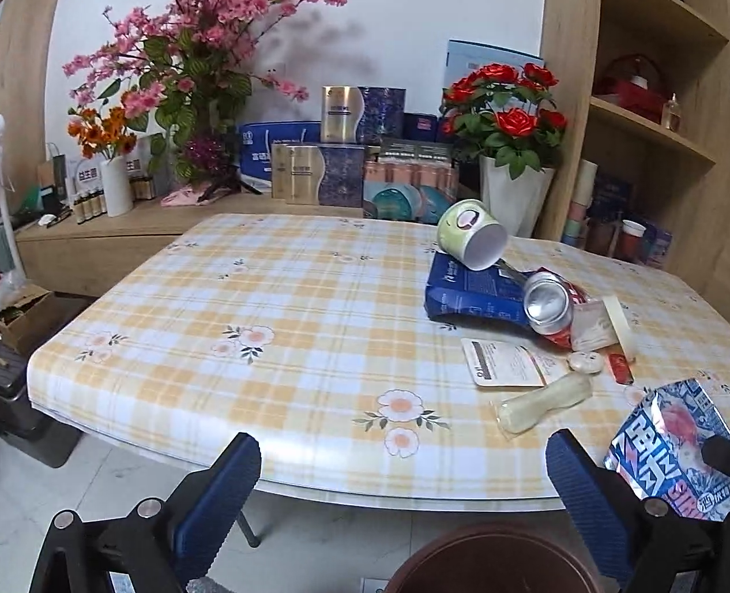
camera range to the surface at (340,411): 0.282 m
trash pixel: (530,318)
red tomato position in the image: can't see any red tomato
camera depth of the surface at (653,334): 0.408 m
